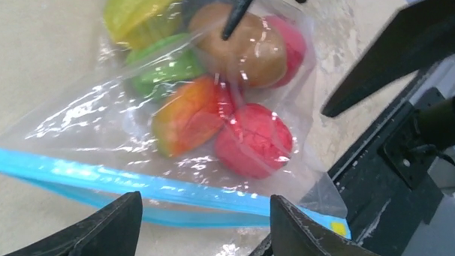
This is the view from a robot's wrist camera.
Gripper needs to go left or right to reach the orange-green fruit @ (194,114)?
Left
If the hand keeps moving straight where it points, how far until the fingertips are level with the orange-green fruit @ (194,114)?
About 118 millimeters
